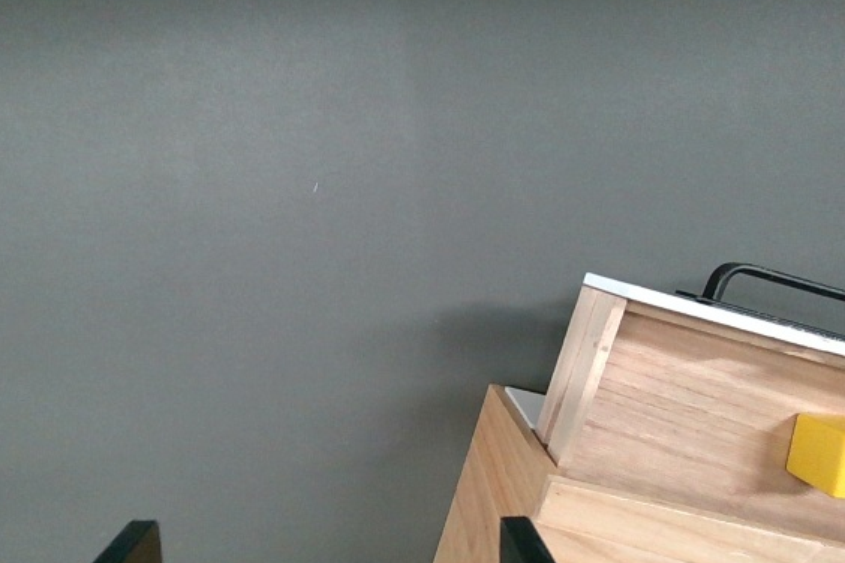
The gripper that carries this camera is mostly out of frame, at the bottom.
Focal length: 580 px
The TCP must translate sideways to align with the yellow block seen at (817, 457), by 34.7 cm right.
The yellow block seen at (817, 457) lies ahead of the gripper tips, along the gripper axis, by 26.7 cm.
